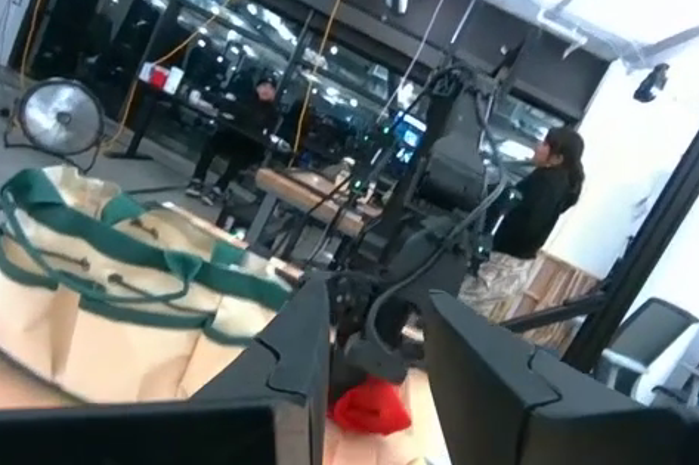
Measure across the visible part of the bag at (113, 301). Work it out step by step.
Actual span ≈ 14.8 cm
Edge pixels: (68, 391), (160, 211)
Span in pixels = √((160 - 68)² + (391 - 211)²) = 202 px
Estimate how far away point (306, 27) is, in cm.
453.7
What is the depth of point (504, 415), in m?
0.066
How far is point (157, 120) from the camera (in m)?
4.588
